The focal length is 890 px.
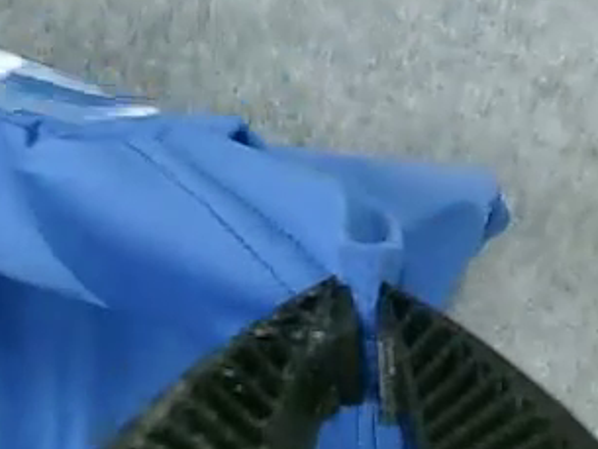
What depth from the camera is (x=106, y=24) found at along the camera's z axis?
33.6 centimetres

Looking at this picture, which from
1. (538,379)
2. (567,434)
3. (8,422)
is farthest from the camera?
(538,379)

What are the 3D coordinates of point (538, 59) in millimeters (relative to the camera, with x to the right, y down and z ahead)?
(97, -67, 352)

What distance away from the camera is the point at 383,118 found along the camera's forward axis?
342mm

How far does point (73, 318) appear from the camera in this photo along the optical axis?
0.305 metres

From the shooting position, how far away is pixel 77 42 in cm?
33.5

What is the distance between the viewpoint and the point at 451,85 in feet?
1.138

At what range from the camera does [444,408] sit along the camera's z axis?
10.7 cm

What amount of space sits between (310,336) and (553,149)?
250mm

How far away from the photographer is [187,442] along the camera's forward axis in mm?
101

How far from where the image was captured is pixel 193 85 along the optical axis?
1.103 feet

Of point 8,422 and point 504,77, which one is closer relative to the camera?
point 8,422

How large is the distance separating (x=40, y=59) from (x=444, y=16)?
0.503ft

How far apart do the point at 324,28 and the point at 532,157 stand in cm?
9.7

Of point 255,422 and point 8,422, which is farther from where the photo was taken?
point 8,422

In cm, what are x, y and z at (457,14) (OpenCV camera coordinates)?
(6.3, -8.4, 35.0)

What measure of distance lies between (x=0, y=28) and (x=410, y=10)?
0.499 ft
